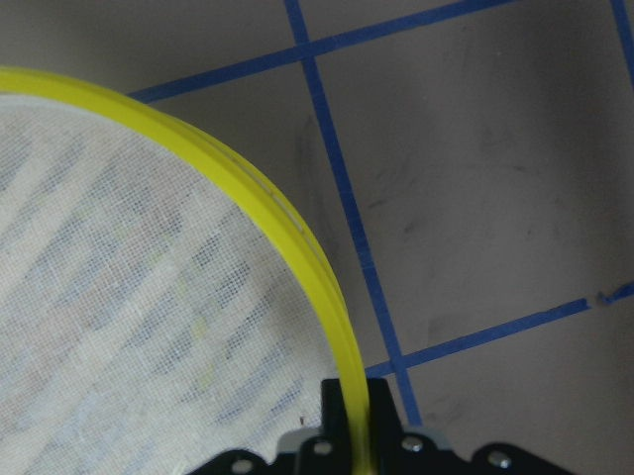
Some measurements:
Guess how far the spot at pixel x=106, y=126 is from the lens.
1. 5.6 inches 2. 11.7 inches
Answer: 1.
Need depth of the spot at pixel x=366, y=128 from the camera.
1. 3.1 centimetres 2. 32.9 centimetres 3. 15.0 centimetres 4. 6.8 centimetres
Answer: 2.
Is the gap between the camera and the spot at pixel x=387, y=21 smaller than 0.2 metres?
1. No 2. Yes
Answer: 1.
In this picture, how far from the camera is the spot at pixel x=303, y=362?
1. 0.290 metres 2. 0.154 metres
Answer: 2.
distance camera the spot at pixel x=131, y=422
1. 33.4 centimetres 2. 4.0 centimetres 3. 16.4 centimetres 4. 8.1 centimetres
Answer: 3.
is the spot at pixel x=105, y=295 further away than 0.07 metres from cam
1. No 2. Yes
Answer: 2.
